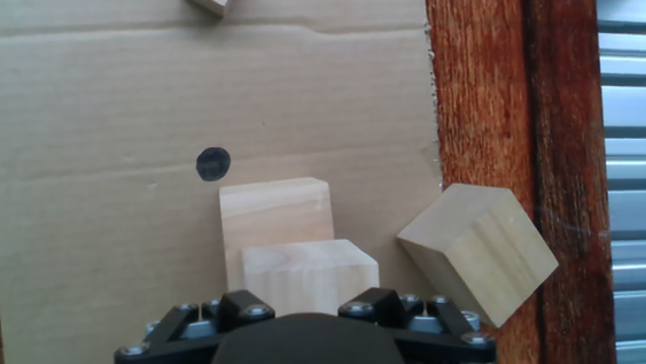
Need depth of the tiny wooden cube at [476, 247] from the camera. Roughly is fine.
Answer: 31 centimetres or so.
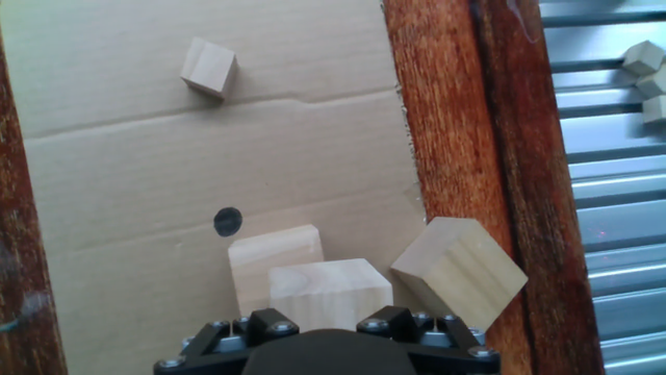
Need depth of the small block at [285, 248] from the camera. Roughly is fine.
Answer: 31 centimetres or so.
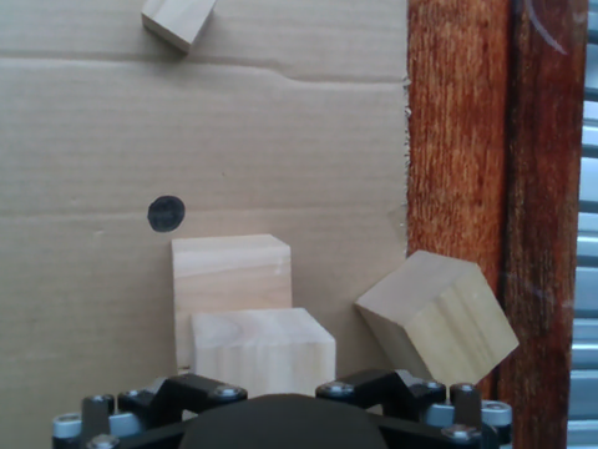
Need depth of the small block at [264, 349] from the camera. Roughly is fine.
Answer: 24 centimetres or so.
